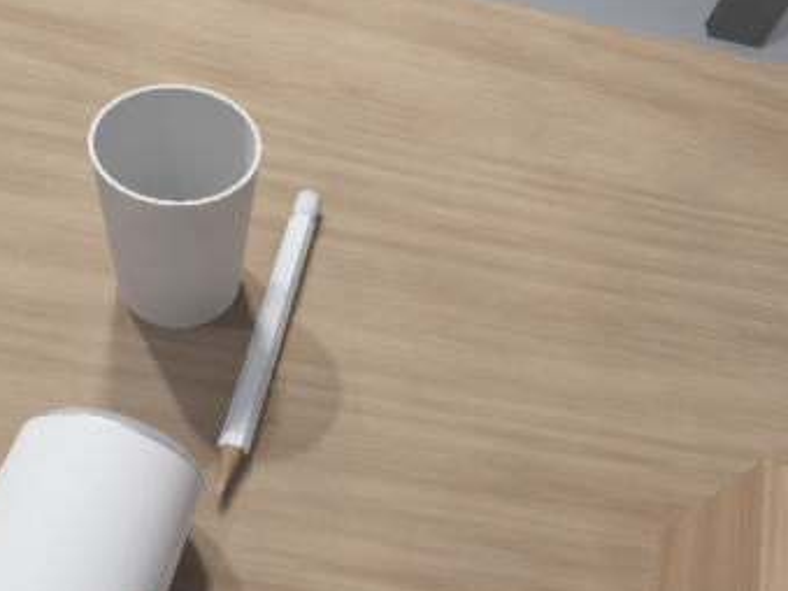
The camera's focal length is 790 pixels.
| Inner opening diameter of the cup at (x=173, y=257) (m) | 0.049 meters |
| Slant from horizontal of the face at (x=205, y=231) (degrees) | 87° |
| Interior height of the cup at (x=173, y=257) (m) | 0.065 meters |
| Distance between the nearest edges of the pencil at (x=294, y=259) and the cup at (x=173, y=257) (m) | 0.011 meters |
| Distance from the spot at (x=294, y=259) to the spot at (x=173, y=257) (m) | 0.062 meters |
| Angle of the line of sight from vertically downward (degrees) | 37° |
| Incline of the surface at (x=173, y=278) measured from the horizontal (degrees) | 87° |
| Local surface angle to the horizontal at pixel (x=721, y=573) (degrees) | 90° |
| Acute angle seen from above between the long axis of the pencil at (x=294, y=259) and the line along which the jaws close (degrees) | 81° |
